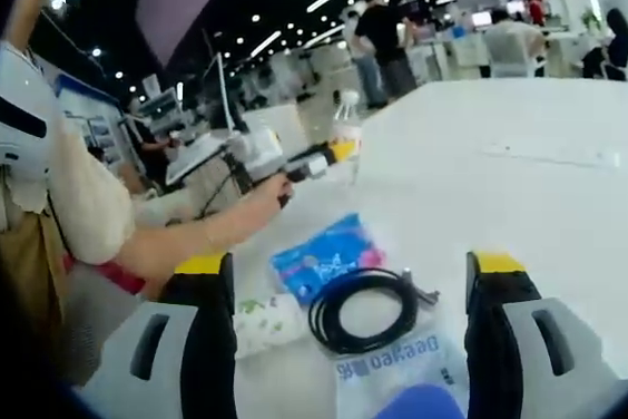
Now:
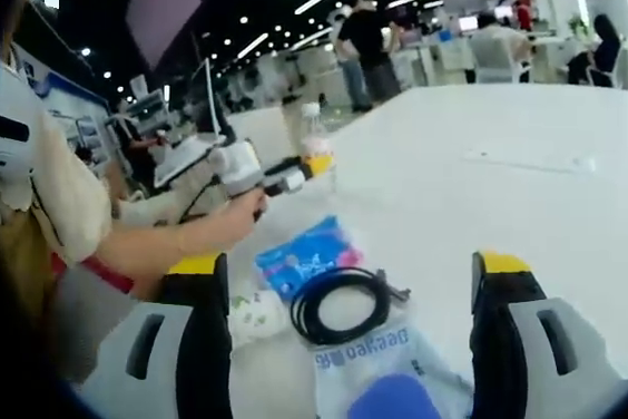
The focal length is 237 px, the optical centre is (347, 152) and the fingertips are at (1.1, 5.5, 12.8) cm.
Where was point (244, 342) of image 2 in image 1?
[258, 349]
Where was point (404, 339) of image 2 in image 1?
[434, 346]
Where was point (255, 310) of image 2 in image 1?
[271, 316]
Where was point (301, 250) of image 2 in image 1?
[320, 249]
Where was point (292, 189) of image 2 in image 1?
[314, 175]
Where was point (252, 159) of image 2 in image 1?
[274, 145]
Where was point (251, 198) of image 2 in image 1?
[274, 185]
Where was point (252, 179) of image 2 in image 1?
[274, 165]
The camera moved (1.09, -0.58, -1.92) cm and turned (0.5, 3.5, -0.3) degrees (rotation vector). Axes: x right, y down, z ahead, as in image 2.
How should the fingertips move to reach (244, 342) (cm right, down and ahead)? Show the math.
In image 1: (258, 349)
Lens distortion: large, but it has little effect on this depth
Without the rotation = (258, 349) rotated by (-0.5, -3.5, 0.3) degrees = (239, 357)
Parallax in y = 357 - 342 = 15 px
Pixels from centre = 357 - 152 = 205 px
Depth = (focal length · move down - pixels from centre · move ahead) / parallax = (237 · (-0.58) - 205 · (-1.92)) / 15 = (-137.46 - (-393.6)) / 15 = 256.14 / 15 = 17.1 cm
Right of the camera ≈ -11.0 cm
Down from the camera ≈ 20.2 cm
Offset = (right, down, depth) - fingertips = (-11.0, 20.2, 17.1) - (1.1, 5.5, 12.8) = (-12.1, 14.7, 4.3) cm
Would closing now pinch that exact spot? no
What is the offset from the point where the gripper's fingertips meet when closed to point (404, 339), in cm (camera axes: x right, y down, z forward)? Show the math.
In image 1: (434, 346)
Lens distortion: too large to triangulate
Estimated depth ≈ 15.8 cm
Right of the camera ≈ 5.1 cm
Down from the camera ≈ 16.7 cm
Offset = (right, down, depth) - fingertips = (5.1, 16.7, 15.8) - (1.1, 5.5, 12.8) = (4.0, 11.2, 3.0) cm
Would closing now pinch that exact spot? no
